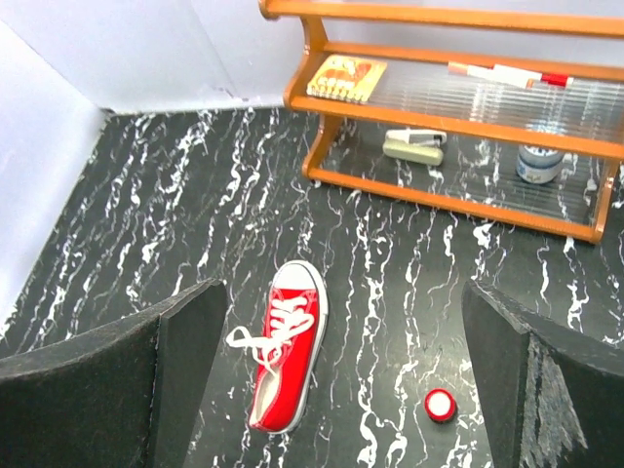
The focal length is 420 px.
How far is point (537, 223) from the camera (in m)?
0.63
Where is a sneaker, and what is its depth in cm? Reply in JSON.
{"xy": [286, 355], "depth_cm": 59.0}
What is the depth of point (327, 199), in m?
0.76
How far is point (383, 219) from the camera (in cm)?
71.4
